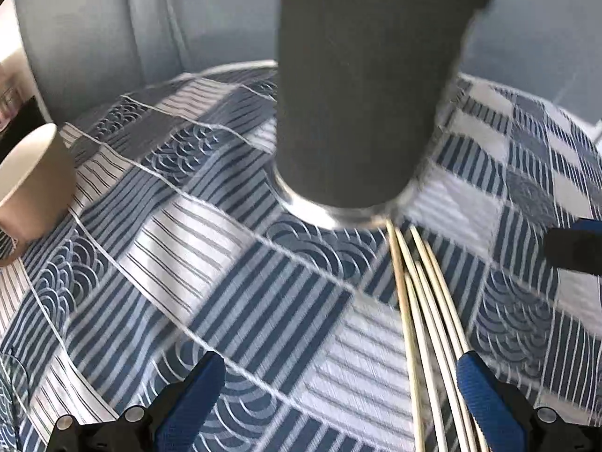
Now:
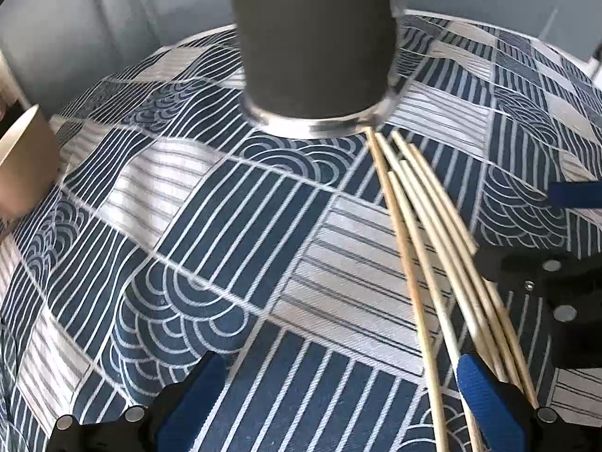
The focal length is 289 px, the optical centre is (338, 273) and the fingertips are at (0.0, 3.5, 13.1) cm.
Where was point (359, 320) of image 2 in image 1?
[368, 411]
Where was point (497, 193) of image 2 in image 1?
[494, 296]
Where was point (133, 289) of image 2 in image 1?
[163, 359]
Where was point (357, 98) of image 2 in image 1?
[385, 194]
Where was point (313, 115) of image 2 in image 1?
[340, 204]
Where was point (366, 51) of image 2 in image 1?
[402, 140]
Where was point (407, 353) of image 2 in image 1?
[402, 438]
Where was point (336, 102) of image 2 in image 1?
[364, 195]
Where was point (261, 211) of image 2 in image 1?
[290, 304]
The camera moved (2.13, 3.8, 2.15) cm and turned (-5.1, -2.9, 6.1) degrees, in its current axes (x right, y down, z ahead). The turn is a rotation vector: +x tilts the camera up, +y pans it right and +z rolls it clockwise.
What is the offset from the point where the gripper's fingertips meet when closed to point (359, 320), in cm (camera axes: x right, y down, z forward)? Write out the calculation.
Same point in image 1: (368, 411)
Lens distortion: too large to triangulate
Depth ≈ 12.6 cm
Right of the camera = (x − centre x) × depth / focal length = (359 − 338) × 12.6 / 289 = 0.9 cm
Down from the camera = (y − centre y) × depth / focal length = (320 − 273) × 12.6 / 289 = 2.0 cm
From the fingertips = (right, down, depth) − fingertips = (0.9, 2.0, 12.6) − (0.0, 3.5, 13.1) = (0.9, -1.5, -0.5) cm
If I closed now, would that point be between the fingertips? maybe
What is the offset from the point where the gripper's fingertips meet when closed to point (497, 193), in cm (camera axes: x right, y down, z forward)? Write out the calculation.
Same point in image 1: (494, 296)
Lens distortion: too large to triangulate
Depth ≈ 15.9 cm
Right of the camera ≈ 10.1 cm
Down from the camera ≈ -5.1 cm
From the fingertips = (right, down, depth) − fingertips = (10.1, -5.1, 15.9) − (0.0, 3.5, 13.1) = (10.1, -8.6, 2.8) cm
If I closed now, would that point be between the fingertips? no
